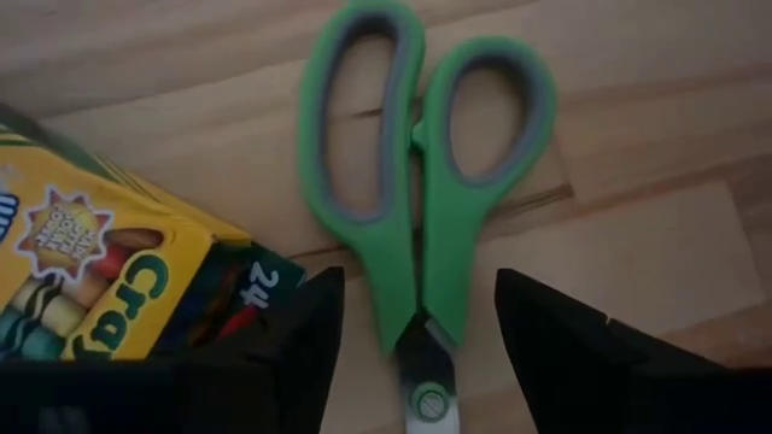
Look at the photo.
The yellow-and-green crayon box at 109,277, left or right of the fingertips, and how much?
7 cm to the left

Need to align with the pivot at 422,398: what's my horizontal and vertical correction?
0 cm to the left and 3 cm down

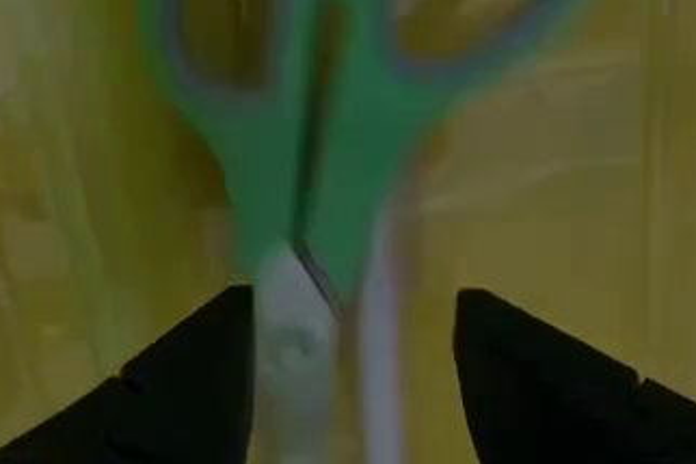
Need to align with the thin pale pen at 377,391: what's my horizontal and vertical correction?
1 cm to the right and 4 cm down

